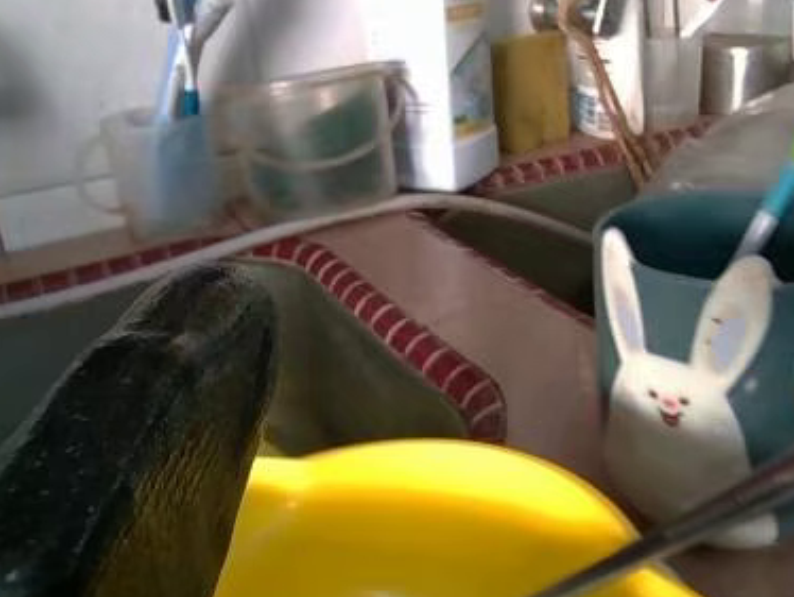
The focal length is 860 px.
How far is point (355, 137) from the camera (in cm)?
54.7
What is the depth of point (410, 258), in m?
0.51
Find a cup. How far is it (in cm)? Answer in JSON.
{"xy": [164, 166], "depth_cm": 54.6}
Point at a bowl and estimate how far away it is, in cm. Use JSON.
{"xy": [372, 547], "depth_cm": 22.8}
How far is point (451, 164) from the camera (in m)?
0.61
